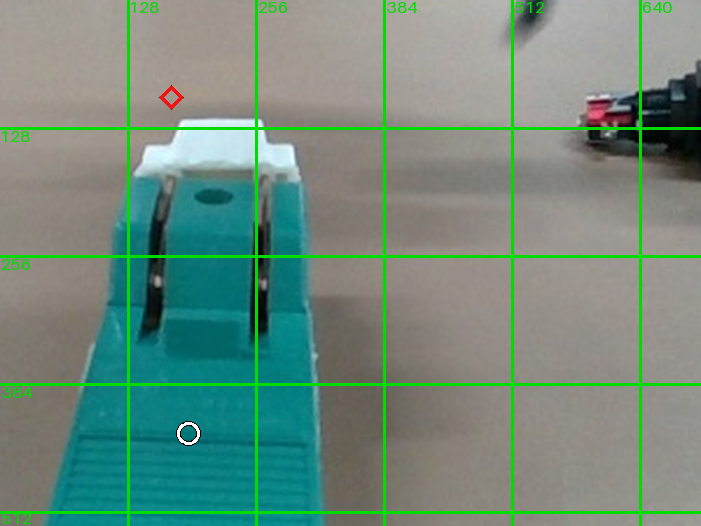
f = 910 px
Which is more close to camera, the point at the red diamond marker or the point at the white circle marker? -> the point at the white circle marker
